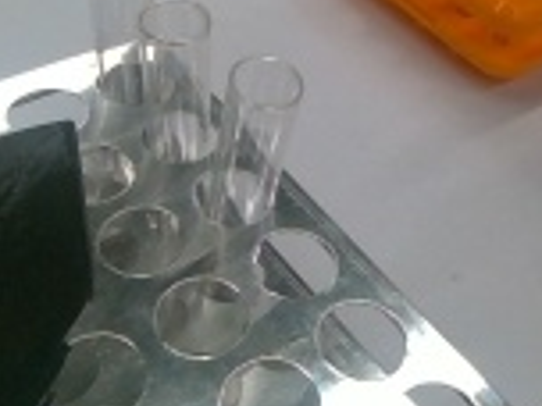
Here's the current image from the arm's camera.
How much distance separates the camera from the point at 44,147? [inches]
About 3.2 inches.

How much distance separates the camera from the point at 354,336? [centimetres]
About 16.2 centimetres.

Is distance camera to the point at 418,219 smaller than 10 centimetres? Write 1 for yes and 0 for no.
0

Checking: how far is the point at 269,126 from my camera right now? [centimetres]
About 16.2 centimetres.

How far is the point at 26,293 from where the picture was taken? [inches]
About 3.1 inches.

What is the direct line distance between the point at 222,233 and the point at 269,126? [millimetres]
About 29 millimetres.

